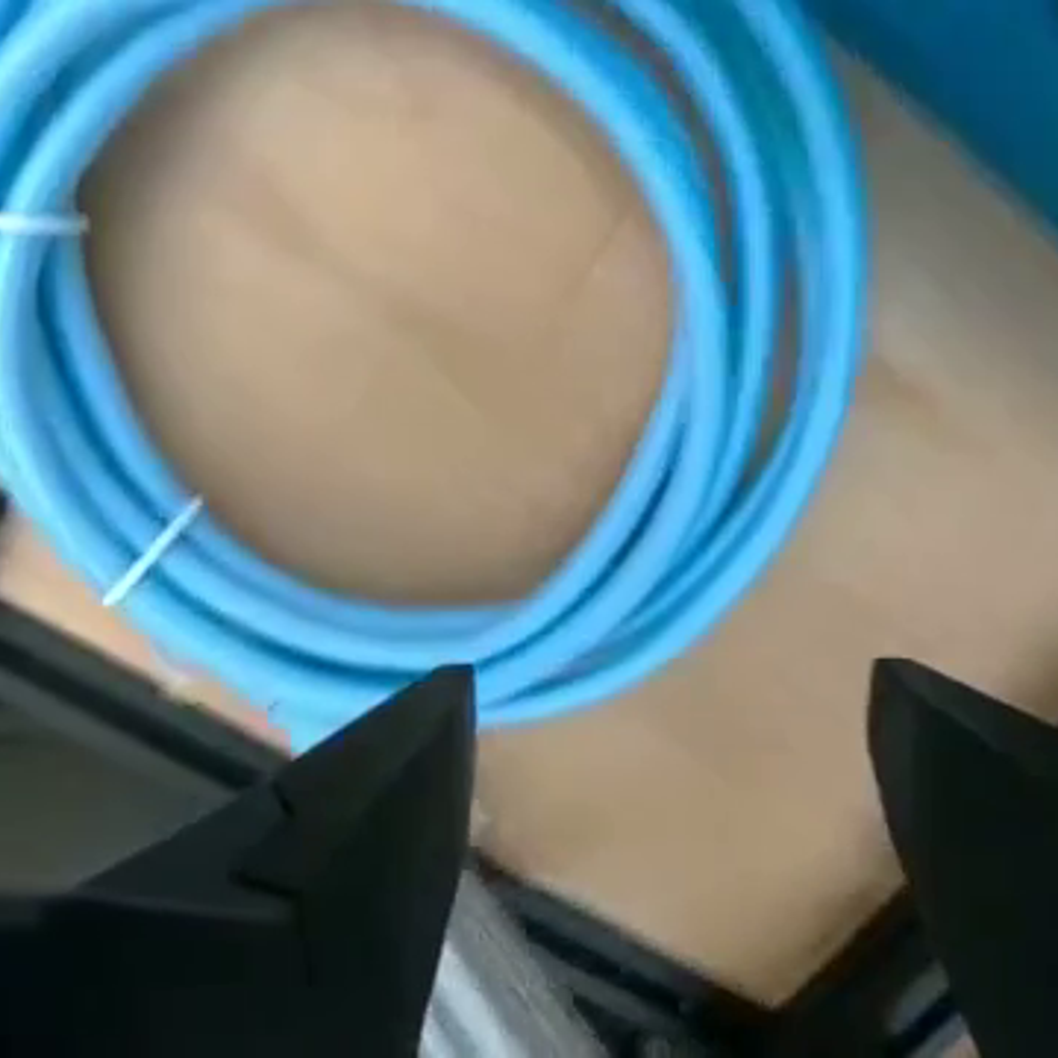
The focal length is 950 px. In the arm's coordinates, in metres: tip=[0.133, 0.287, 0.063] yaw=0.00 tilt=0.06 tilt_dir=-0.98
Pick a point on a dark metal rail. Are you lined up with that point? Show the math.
Dark metal rail: at (74, 683)
Where the gripper would land: (632, 510)
Offset right in the picture ≈ -0.106 m
Offset up in the picture ≈ -0.039 m
Picture right, in the arm's axes = (cos(yaw), sin(yaw)) = (cos(0.00), sin(0.00)) = (1.000, 0.000)
Picture up, in the arm's axes = (-sin(yaw), cos(yaw)) = (0.000, 1.000)
Move = offset right * picture right + offset up * picture up = -0.106 * (1.000, 0.000) + (-0.039) * (0.000, 1.000) = (-0.106, -0.039) m
New position = tip + move = (0.133, 0.287) + (-0.106, -0.039) = (0.027, 0.248) m
Length of the move = sqrt((-0.106)^2 + (-0.039)^2) = 0.113 m
Lined up (within 0.02 m)? 0.113 >= 0.02, so no
